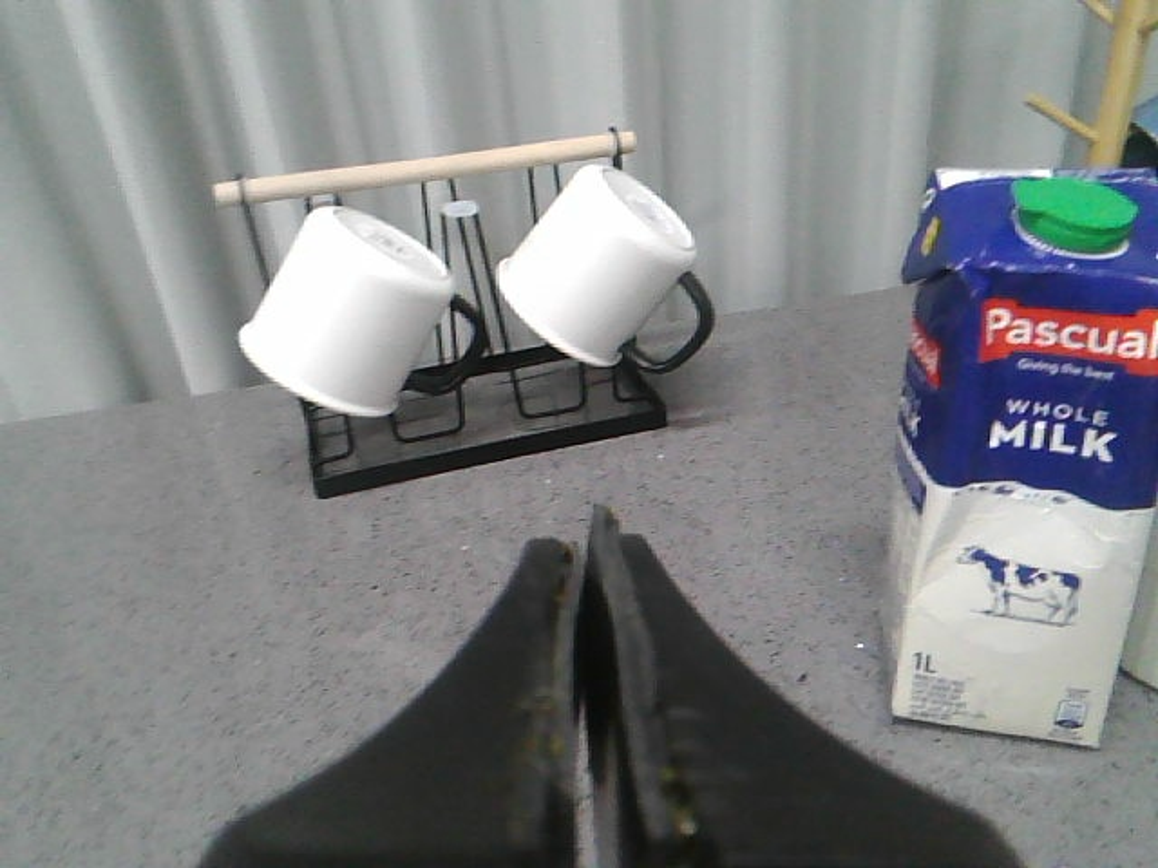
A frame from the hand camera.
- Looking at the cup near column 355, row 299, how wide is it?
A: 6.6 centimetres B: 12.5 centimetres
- B
